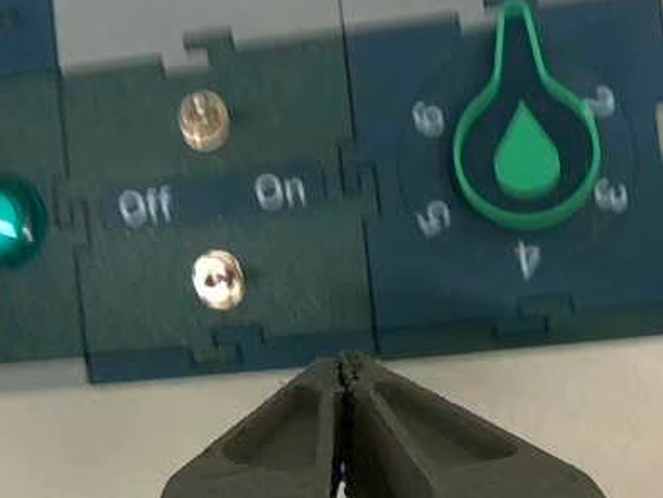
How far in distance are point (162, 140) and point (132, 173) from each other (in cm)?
1.5

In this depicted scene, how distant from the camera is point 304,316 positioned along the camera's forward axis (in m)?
0.24

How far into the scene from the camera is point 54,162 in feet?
0.80

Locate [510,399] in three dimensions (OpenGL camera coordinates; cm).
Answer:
(7.6, -6.5, -31.1)

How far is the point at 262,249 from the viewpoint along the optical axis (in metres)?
0.24

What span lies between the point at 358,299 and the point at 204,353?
0.05 m

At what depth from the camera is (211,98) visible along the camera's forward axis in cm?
23.8

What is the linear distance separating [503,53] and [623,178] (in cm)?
5.6

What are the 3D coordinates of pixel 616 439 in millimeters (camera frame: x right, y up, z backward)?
(120, -81, -308)

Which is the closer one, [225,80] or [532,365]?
[225,80]

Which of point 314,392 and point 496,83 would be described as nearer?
point 314,392

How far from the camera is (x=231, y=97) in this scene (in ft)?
0.79

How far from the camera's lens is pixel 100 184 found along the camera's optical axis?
242mm

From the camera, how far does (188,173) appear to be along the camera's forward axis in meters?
0.24

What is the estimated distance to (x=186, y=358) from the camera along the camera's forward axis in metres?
0.24

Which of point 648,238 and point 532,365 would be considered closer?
point 648,238

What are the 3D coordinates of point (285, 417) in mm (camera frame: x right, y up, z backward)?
(-7, -24, -103)

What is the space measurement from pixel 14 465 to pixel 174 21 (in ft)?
0.73

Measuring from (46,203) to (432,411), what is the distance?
0.18 metres

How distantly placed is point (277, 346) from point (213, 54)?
0.10 m

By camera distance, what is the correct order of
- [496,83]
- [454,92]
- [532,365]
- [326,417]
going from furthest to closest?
[532,365] > [454,92] > [496,83] > [326,417]

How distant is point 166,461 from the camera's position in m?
0.32

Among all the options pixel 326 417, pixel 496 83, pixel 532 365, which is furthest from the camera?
pixel 532 365
